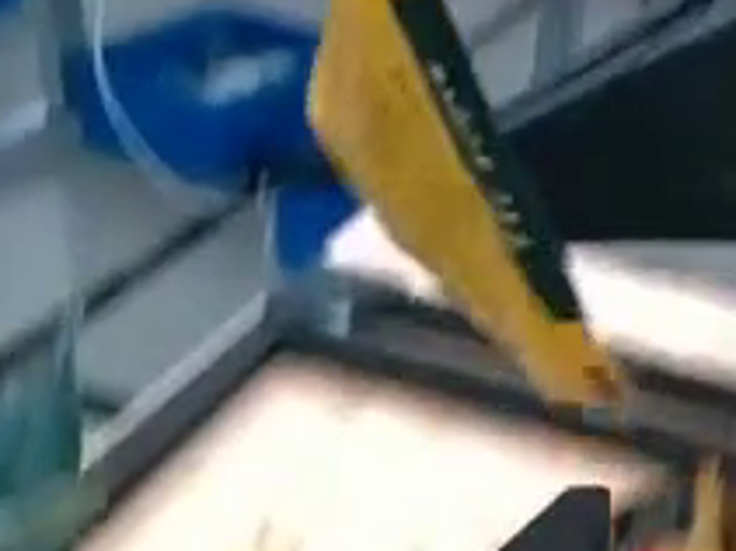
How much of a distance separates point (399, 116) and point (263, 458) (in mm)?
444

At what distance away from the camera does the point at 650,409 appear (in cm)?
58.6

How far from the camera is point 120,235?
2477 millimetres

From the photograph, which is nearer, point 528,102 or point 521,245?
point 521,245

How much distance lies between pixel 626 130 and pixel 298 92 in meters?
2.54

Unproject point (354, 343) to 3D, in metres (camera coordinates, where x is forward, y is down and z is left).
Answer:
(0.636, 0.038, 0.005)

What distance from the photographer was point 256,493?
21.84 inches

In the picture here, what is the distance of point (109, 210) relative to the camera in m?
2.58

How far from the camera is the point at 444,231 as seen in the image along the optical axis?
0.15 metres

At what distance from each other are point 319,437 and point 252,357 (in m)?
0.07

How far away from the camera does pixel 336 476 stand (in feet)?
1.85

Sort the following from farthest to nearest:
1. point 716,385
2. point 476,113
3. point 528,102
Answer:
1. point 716,385
2. point 528,102
3. point 476,113

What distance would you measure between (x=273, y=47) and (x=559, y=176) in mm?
2928

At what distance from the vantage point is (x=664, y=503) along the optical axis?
43.3 centimetres

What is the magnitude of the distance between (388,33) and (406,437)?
46.2 centimetres

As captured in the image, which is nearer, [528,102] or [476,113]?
[476,113]

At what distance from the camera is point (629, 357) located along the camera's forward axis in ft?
2.04

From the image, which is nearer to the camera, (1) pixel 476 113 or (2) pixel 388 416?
(1) pixel 476 113

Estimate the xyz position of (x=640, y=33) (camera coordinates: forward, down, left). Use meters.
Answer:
(0.181, -0.040, -0.044)

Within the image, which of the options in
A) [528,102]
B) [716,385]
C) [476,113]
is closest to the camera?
[476,113]

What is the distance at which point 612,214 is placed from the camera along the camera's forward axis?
172 millimetres

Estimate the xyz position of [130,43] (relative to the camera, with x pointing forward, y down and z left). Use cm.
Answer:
(286.6, -53.9, 53.0)

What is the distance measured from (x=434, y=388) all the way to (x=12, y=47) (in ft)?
9.63
